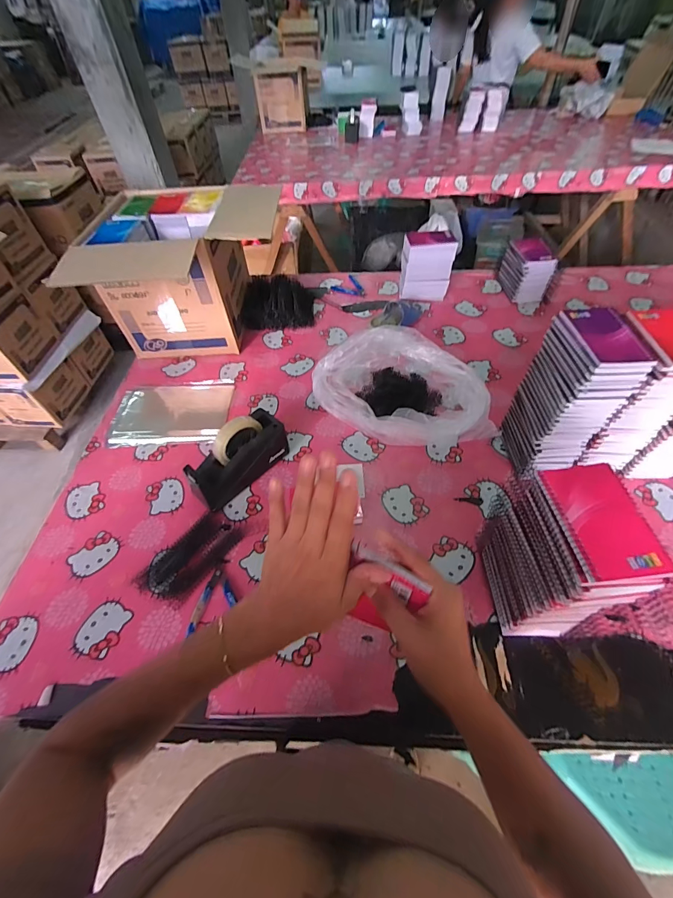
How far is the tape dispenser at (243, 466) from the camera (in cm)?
71.4
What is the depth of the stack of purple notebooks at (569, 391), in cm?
64.8
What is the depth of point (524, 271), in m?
1.02
